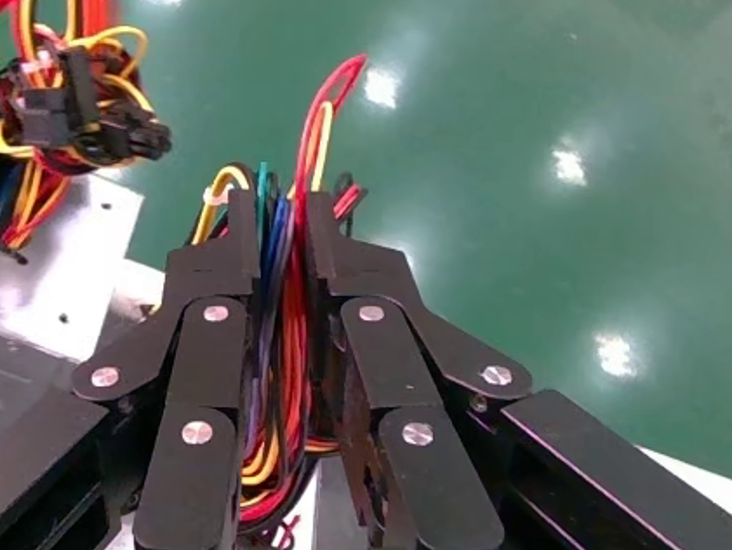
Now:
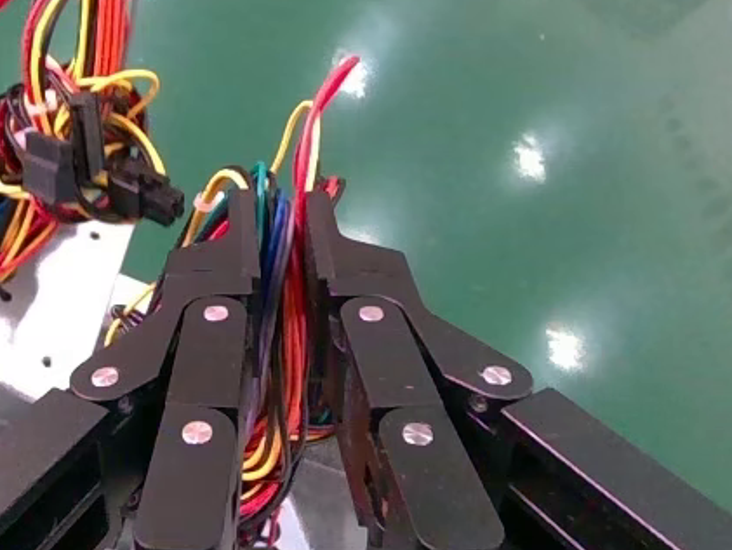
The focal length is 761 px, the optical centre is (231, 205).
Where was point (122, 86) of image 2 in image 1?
moved
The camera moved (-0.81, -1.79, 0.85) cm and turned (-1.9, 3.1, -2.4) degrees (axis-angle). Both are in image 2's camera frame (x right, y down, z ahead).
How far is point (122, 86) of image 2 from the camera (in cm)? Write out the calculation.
Match in image 1: it moved, so can't triangulate
Estimated depth ≈ 26.7 cm
